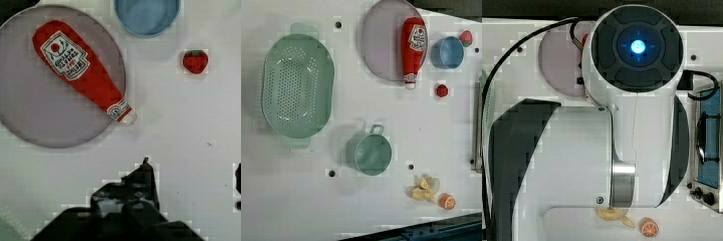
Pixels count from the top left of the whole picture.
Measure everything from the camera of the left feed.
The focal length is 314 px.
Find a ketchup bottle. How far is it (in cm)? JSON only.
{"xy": [80, 70], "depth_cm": 48.2}
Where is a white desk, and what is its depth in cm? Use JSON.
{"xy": [220, 117], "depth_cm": 55.6}
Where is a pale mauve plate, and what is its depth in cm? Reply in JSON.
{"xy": [25, 109], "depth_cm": 53.1}
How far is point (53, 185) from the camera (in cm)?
55.1
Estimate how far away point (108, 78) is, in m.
0.496
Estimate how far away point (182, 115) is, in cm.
55.4
